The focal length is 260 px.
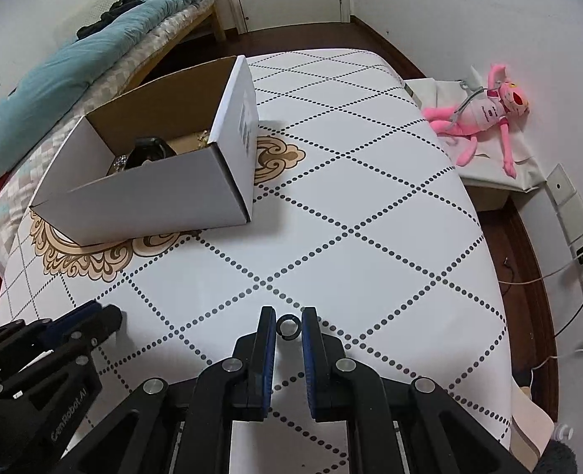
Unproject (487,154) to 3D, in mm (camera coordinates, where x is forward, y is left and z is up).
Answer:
(507, -514, 223)

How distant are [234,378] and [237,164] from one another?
0.11m

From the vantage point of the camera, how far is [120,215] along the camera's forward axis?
15.2 centimetres

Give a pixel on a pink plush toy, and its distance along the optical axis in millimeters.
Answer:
[482, 111], 472 millimeters

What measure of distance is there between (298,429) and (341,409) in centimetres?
7.2

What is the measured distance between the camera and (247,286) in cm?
15.2

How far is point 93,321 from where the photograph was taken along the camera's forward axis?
12.0 centimetres

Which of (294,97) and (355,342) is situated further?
(294,97)

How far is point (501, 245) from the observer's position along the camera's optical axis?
572 mm

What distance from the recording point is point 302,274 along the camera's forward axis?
0.15 meters

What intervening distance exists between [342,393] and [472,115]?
73.1 centimetres

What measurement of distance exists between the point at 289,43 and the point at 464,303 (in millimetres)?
1827

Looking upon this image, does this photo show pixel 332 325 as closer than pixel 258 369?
No

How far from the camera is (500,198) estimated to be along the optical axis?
51.6 centimetres

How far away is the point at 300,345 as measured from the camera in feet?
0.43

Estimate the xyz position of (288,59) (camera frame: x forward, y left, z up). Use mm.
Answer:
(299, 4, 248)

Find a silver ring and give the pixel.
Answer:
(289, 326)

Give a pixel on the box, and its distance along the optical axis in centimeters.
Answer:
[156, 190], 13.4 centimeters

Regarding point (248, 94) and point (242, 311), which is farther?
point (248, 94)

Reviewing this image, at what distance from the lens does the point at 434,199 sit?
16.4 centimetres
